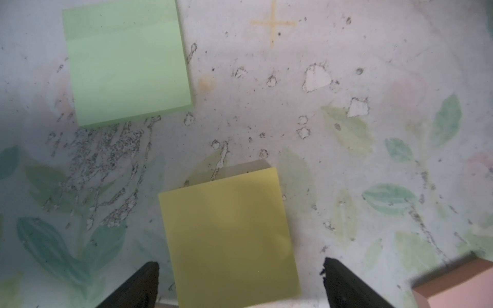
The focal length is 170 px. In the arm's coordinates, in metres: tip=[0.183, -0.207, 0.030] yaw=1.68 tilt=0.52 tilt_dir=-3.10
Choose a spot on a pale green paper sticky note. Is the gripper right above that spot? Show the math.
Pale green paper sticky note: pixel (129, 76)
Going straight down, the gripper lands at: (240, 260)
Error right in the picture ≈ -0.076 m
Error up in the picture ≈ 0.108 m
Picture right, in the arm's axes = (cos(yaw), sin(yaw)) = (cos(1.68), sin(1.68)) = (-0.109, 0.994)
Picture up, in the arm's axes = (-sin(yaw), cos(yaw)) = (-0.994, -0.109)
Move = error right × picture right + error up × picture up = -0.076 × (-0.109, 0.994) + 0.108 × (-0.994, -0.109) = (-0.099, -0.087) m
Goal = tip + move = (0.183, -0.207) + (-0.099, -0.087) = (0.084, -0.294) m
Length of the move = √((-0.099)² + (-0.087)²) = 0.132 m
Lined up (within 0.02 m)? 0.132 ≥ 0.02, so no
